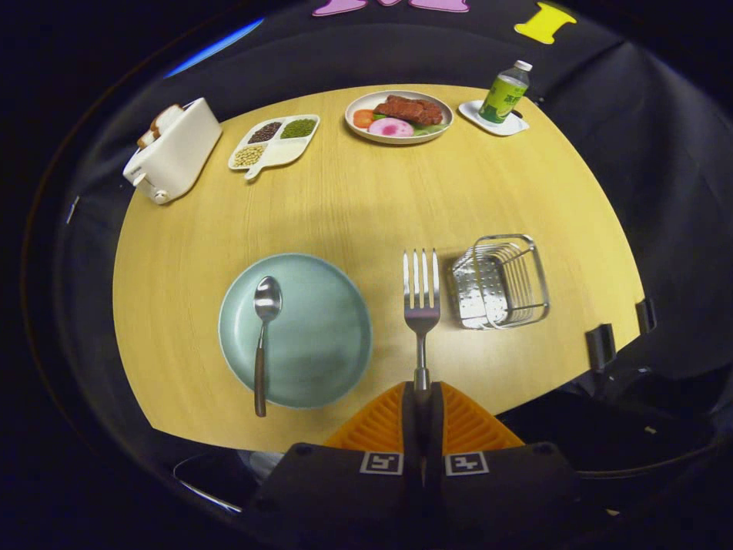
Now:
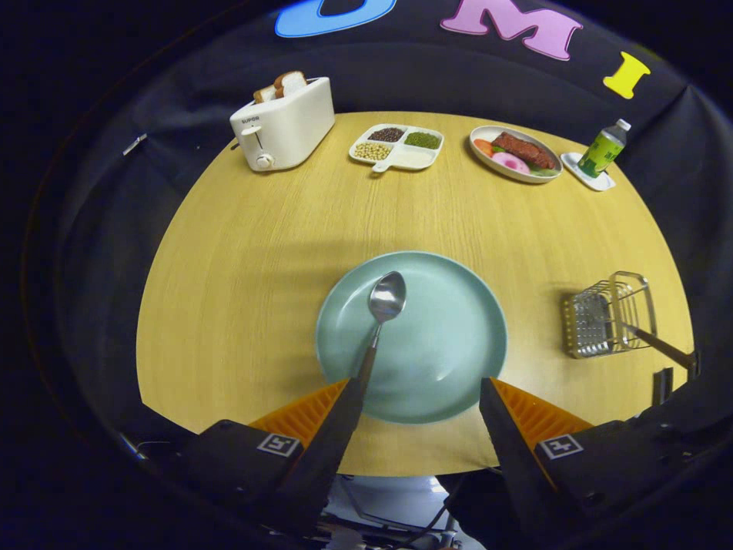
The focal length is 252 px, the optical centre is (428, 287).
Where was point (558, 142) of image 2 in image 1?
[459, 91]
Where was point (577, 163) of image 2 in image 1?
[478, 111]
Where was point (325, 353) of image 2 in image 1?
[233, 358]
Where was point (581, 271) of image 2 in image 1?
[472, 231]
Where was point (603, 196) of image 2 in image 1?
[511, 141]
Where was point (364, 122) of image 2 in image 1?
[248, 123]
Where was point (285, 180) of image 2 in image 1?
[183, 205]
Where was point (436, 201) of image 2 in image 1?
[306, 190]
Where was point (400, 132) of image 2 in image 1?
[278, 126]
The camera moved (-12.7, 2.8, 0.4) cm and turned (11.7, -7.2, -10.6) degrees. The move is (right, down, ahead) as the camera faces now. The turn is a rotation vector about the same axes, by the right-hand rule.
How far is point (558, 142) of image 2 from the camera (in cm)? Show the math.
Match in image 1: (459, 91)
Lens distortion: too large to triangulate
Estimated depth ≈ 52.8 cm
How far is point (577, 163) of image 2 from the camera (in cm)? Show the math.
Match in image 1: (478, 111)
Lens distortion: too large to triangulate
Estimated depth ≈ 45.5 cm
